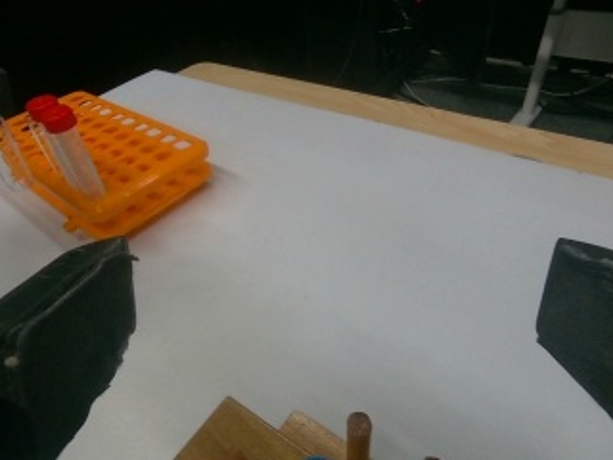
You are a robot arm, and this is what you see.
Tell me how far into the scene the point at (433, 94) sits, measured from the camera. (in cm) about 186.6 cm
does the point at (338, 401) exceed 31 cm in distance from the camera no
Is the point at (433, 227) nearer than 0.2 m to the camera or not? no
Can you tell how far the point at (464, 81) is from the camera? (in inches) about 76.0 in
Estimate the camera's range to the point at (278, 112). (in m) about 0.508 m
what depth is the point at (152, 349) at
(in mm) about 270 mm
